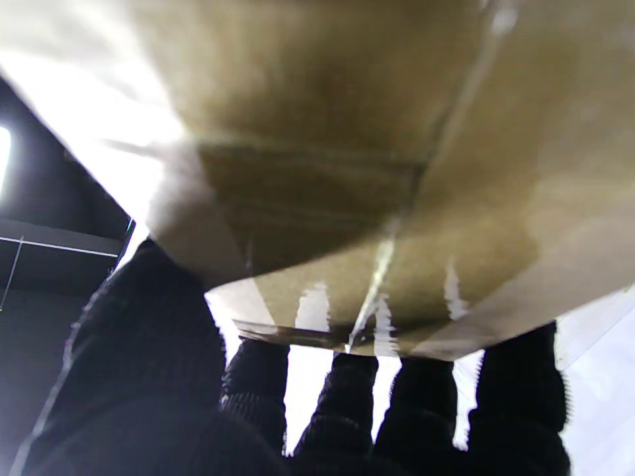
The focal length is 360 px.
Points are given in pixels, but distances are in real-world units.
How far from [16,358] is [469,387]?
3341 mm

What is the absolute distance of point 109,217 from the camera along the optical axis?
3.65 metres

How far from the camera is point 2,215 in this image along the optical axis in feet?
9.64

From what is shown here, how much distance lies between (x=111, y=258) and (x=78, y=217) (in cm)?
62.2

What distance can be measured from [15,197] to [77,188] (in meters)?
0.71

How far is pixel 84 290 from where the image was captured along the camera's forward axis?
3.41 metres

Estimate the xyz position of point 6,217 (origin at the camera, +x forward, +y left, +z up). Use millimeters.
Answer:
(2966, 2565, 170)

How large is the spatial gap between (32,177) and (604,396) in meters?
4.41

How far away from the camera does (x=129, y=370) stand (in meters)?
0.06

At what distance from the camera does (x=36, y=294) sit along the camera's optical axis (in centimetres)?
311.4

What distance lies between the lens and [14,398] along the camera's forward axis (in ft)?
8.09

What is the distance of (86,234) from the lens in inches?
136.60

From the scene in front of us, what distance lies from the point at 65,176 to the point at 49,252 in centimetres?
116.3

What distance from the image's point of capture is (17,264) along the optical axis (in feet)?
9.65

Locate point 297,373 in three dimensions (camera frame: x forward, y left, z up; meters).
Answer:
(0.690, 0.039, -0.263)

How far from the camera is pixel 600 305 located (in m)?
0.48

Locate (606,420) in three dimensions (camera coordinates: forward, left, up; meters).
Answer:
(0.454, -0.377, -0.238)

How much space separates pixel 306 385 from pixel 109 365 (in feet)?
2.19
